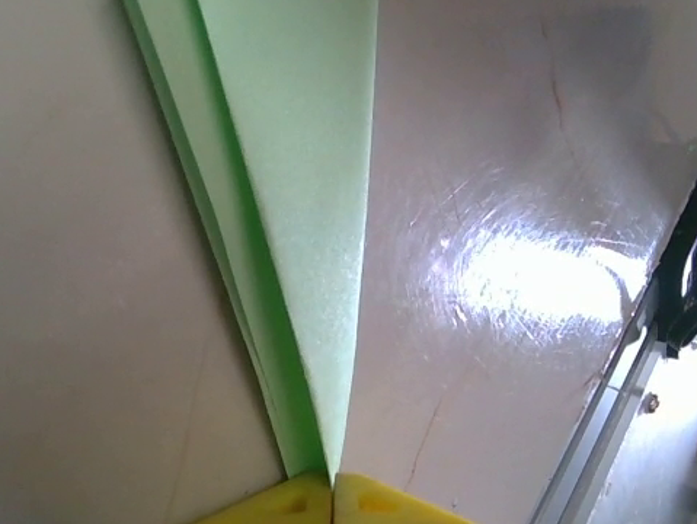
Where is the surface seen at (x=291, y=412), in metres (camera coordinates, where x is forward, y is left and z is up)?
(0.083, 0.008, -0.022)

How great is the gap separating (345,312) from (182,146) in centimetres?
3.5

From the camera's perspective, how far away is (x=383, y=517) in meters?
0.074

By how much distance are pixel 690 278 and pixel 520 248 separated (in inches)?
7.54

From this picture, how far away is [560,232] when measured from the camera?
15.9cm

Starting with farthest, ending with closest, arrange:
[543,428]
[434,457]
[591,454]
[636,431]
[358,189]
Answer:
[636,431]
[591,454]
[543,428]
[434,457]
[358,189]

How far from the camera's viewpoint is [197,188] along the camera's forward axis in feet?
0.216

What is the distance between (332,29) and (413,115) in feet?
0.084

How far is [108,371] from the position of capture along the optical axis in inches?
2.41

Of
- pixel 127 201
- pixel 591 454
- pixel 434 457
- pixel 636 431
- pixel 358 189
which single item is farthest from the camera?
pixel 636 431

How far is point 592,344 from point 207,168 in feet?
0.577

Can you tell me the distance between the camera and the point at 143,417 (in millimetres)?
66

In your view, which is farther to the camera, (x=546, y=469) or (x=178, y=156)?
(x=546, y=469)

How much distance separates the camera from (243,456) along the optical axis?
0.260 feet

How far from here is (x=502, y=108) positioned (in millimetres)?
121

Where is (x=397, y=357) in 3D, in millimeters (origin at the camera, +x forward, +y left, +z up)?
(106, -9, -18)

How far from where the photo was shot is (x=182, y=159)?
64mm

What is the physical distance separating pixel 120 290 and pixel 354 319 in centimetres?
3.8

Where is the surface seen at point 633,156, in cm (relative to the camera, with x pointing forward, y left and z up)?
(20.0, -9.7, 3.6)

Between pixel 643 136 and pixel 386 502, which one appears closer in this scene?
pixel 386 502

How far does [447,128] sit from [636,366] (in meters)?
0.209

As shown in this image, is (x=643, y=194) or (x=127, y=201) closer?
(x=127, y=201)

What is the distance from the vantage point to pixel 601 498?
0.250 meters
